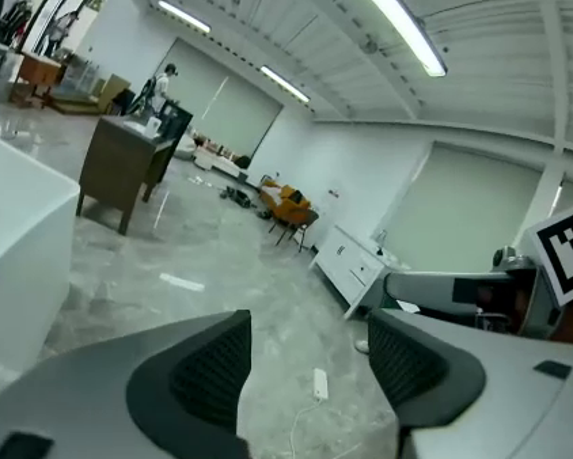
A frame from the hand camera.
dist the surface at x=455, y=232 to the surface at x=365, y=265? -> 1.17 m
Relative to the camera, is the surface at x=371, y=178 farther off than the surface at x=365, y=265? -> yes
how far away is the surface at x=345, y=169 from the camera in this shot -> 3.78 m
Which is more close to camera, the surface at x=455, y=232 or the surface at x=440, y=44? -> the surface at x=440, y=44
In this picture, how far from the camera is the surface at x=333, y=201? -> 3.59 m
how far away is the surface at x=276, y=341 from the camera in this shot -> 1.42 m
